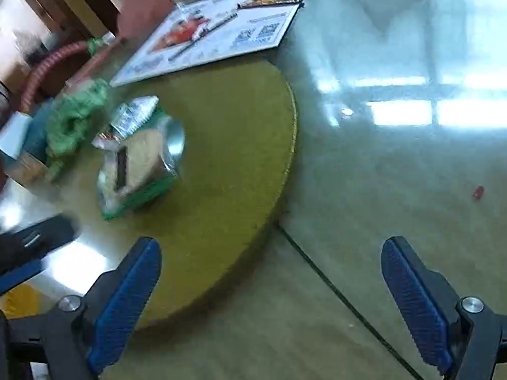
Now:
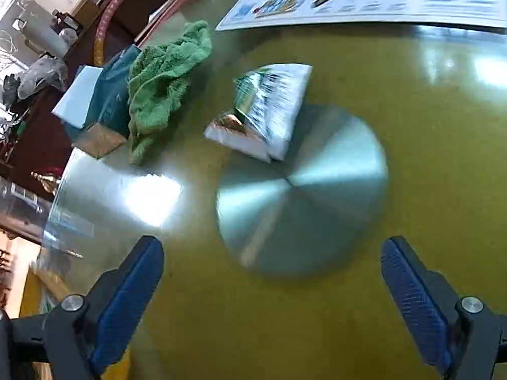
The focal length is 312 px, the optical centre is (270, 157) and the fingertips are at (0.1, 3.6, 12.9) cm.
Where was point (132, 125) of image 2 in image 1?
[49, 151]
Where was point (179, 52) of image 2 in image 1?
[83, 100]
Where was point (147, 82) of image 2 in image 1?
[61, 120]
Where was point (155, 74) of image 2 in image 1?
[66, 115]
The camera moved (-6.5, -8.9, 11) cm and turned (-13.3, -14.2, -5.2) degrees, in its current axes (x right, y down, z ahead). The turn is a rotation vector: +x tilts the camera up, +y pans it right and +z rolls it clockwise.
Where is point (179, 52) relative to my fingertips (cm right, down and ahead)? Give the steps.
Match in image 1: (83, 100)
Lens distortion: too large to triangulate
Depth ~ 30.7 cm
Right of the camera ~ -9.6 cm
Down from the camera ~ -11.1 cm
Offset = (right, down, depth) - fingertips = (-9.6, -11.1, 30.7) - (0.1, 3.6, 12.9) = (-9.7, -14.7, 17.8) cm
Between the fingers? no
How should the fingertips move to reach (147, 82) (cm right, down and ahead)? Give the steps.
Match in image 1: (61, 120)
Lens distortion: too large to triangulate
Depth ~ 29.1 cm
Right of the camera ~ -12.4 cm
Down from the camera ~ -7.6 cm
Offset = (right, down, depth) - fingertips = (-12.4, -7.6, 29.1) - (0.1, 3.6, 12.9) = (-12.5, -11.2, 16.2) cm
Between the fingers? no
